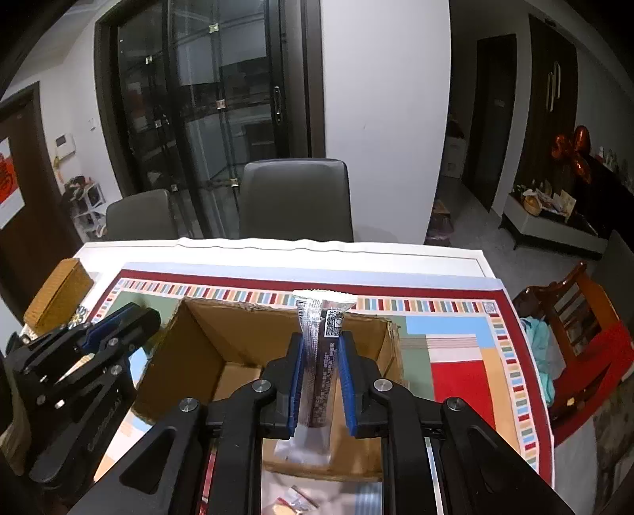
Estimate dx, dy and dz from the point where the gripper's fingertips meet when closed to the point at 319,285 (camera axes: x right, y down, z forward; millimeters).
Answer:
(-2, -12, 334)

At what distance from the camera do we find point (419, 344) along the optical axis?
1.171 feet

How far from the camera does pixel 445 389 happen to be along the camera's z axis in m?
0.29

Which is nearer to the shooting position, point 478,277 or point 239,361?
point 239,361

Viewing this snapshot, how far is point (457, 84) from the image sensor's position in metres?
2.15

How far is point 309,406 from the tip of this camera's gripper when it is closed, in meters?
0.04

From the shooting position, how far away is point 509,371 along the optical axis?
0.959ft

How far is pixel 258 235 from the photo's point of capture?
82.6 cm

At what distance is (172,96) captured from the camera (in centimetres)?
97.7

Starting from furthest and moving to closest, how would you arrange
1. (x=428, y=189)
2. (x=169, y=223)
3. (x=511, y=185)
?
(x=511, y=185)
(x=428, y=189)
(x=169, y=223)

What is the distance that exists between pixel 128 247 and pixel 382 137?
1149mm

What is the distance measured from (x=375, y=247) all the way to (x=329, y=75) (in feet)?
2.86

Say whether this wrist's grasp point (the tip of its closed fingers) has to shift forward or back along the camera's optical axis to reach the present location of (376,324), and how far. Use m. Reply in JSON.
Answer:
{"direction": "forward", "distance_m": 0.095}

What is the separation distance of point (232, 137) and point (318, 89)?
58.0cm

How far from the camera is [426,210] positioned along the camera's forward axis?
123.6 centimetres

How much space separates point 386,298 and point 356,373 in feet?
1.20

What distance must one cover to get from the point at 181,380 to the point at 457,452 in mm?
281

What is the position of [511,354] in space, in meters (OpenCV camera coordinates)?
(0.335, 0.144, 0.314)

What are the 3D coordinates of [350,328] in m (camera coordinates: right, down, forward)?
(0.029, 0.054, 0.233)

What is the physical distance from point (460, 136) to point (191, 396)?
3592 mm

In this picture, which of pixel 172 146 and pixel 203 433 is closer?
pixel 203 433

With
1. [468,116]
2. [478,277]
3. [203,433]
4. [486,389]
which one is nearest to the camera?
[203,433]

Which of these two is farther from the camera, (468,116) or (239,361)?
(468,116)

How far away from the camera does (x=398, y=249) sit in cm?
54.0

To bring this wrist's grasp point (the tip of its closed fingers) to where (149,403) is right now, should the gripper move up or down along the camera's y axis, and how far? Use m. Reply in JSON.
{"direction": "down", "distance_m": 0.091}

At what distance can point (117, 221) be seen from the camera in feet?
2.19

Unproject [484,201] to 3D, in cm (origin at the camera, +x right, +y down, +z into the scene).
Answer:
(188.3, -82.0, 227.9)
